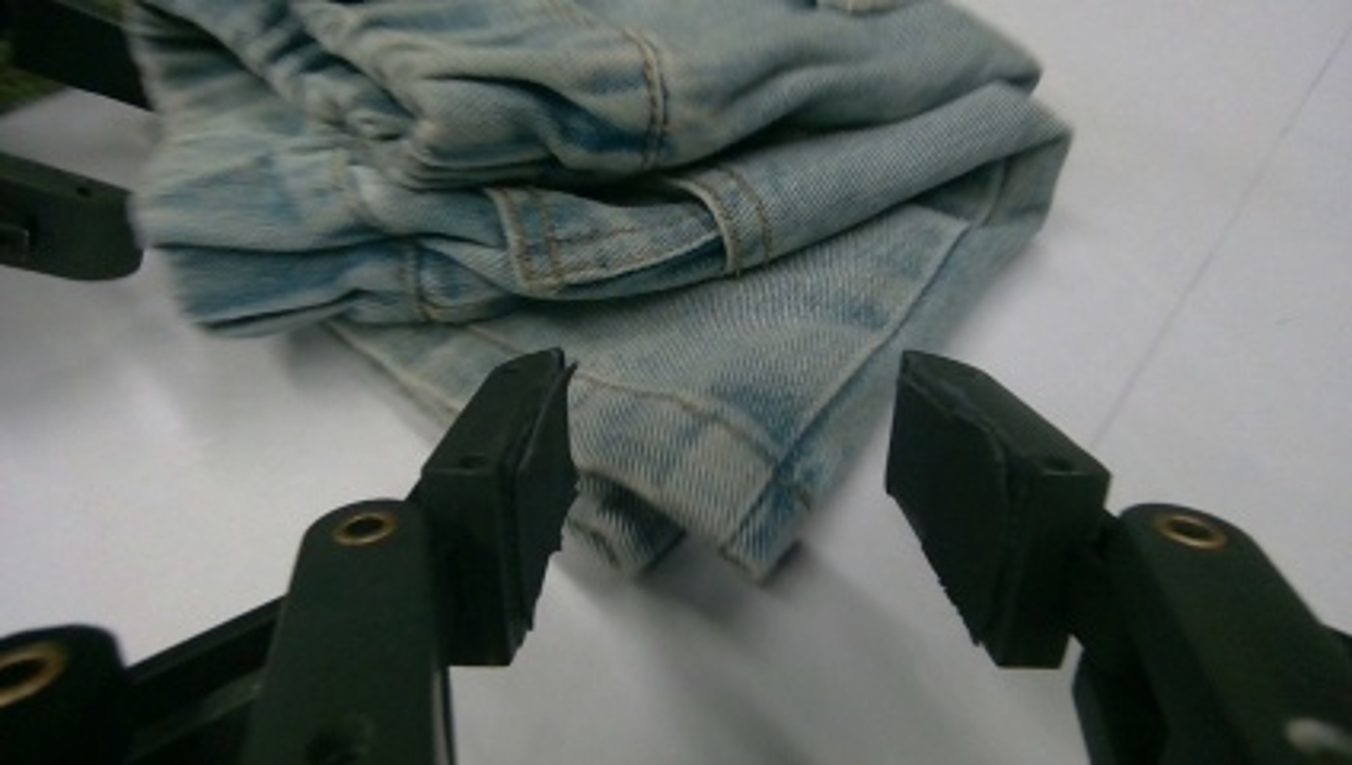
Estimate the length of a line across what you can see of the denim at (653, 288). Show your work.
True span ≈ 15.8 cm
Endpoints: (180, 288), (980, 288)
Apparent span = 980 - 180 = 800 px
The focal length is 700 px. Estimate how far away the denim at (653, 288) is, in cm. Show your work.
Depth = focal length · true span / apparent span = 700 · 15.8 / 800 = 13.8 cm
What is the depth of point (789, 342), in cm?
13.1
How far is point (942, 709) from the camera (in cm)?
10.6
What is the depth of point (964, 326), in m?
0.152
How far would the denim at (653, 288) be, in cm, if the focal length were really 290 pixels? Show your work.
Depth = focal length · true span / apparent span = 290 · 15.8 / 800 = 5.7 cm
